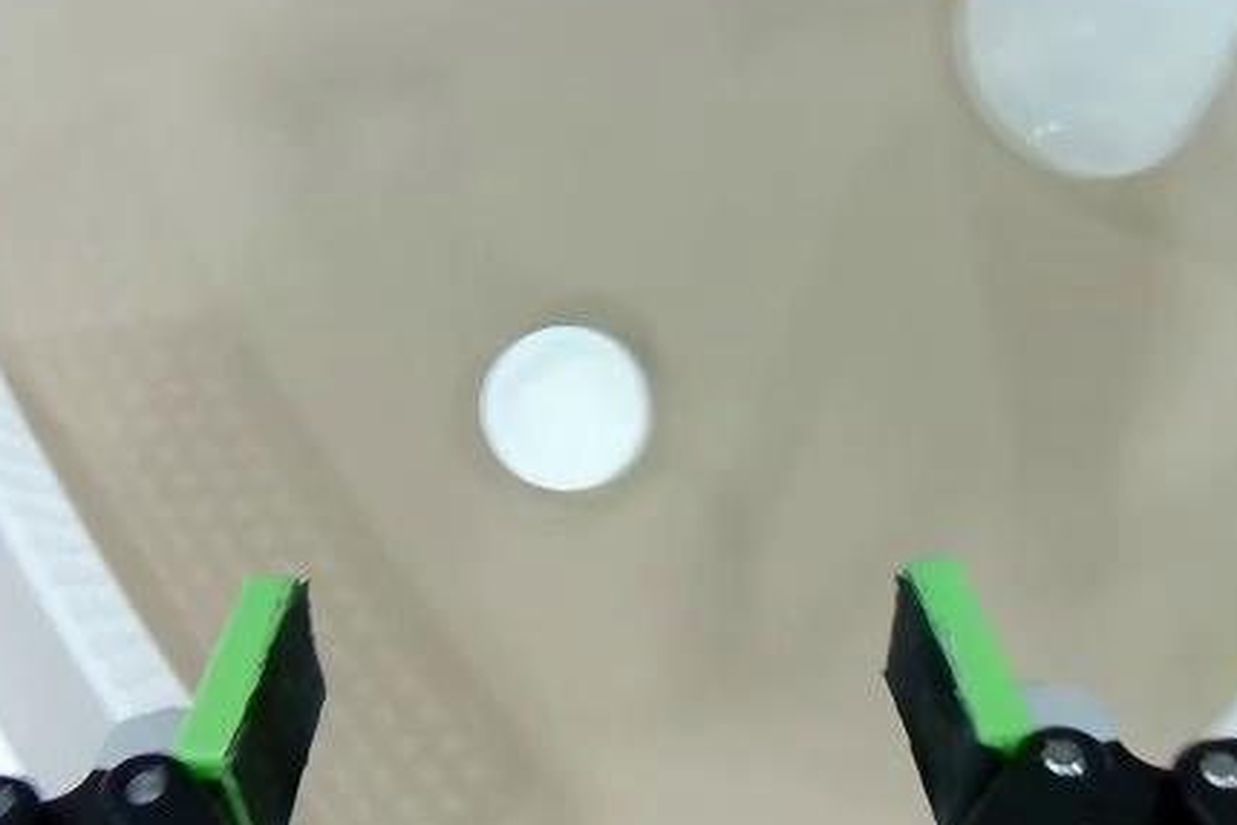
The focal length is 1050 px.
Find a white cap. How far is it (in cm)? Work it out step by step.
Pixel: (563, 408)
Opposite edges: (480, 409), (653, 409)
Apparent span = 653 - 480 = 173 px
True span ≈ 5.7 cm
Depth = focal length × true span / apparent span = 1050 × 5.7 / 173 = 34.6 cm
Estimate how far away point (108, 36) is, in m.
0.369
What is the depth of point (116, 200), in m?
0.356
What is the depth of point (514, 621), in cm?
33.5
